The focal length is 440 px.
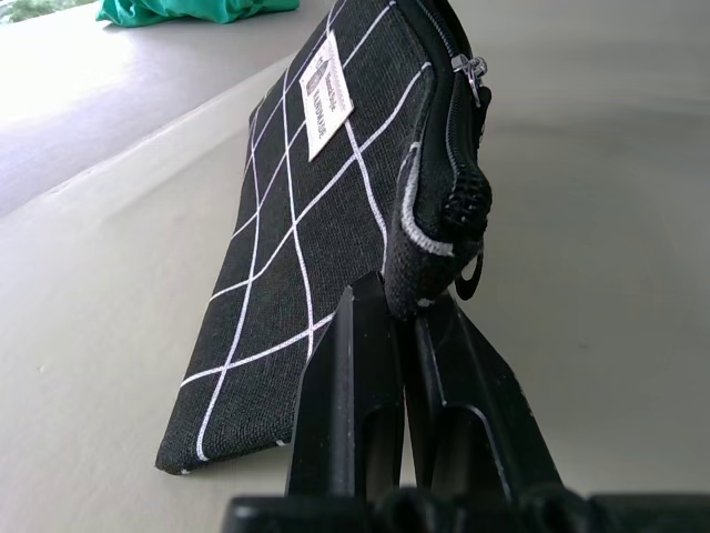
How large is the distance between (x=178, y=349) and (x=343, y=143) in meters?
0.10

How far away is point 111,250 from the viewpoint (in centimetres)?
20.3

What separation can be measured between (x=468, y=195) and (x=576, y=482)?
3.91 inches

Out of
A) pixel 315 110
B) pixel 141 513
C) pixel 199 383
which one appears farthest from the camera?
pixel 315 110

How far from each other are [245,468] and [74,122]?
0.938 feet

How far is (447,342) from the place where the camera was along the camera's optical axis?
0.226 feet

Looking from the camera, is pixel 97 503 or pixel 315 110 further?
pixel 315 110

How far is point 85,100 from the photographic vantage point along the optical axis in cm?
33.2

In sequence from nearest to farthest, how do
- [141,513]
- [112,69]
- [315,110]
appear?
[141,513]
[315,110]
[112,69]

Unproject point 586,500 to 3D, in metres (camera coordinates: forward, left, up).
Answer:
(0.045, -0.024, -0.024)

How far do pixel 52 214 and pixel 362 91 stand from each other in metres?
0.18

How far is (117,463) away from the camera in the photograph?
13.0cm

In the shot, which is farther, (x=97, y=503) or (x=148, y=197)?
(x=148, y=197)

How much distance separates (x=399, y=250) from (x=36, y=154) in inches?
11.60

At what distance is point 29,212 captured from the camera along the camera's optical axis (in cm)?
22.6

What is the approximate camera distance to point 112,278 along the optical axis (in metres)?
0.19

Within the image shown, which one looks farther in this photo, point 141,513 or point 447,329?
point 141,513

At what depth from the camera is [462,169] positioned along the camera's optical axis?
0.235 feet

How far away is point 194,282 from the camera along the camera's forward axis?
186 millimetres

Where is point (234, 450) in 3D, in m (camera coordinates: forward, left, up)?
(0.126, 0.034, -0.052)

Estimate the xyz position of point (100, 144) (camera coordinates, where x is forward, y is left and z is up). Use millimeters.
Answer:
(277, 160, 79)

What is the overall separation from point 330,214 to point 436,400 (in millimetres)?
86

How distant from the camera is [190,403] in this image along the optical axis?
0.14 metres
